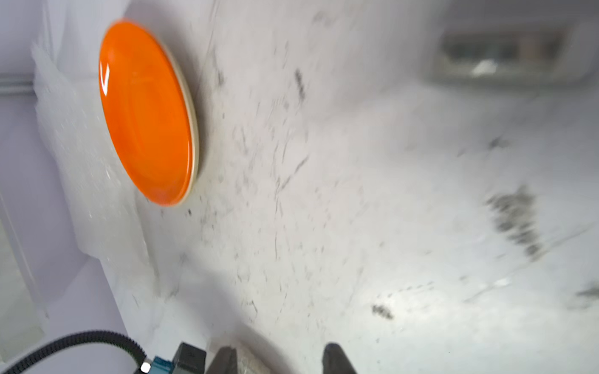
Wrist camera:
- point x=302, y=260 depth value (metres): 0.20
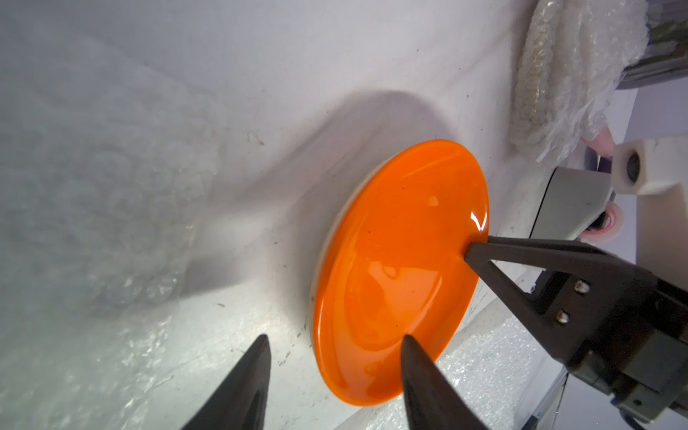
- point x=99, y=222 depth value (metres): 0.08
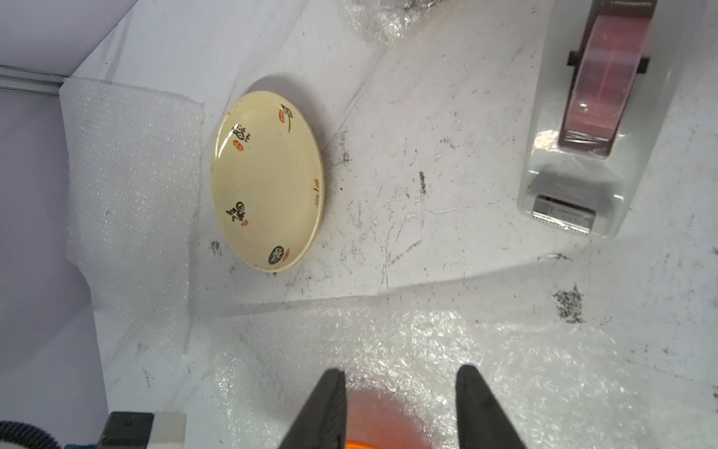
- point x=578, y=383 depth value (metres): 0.19
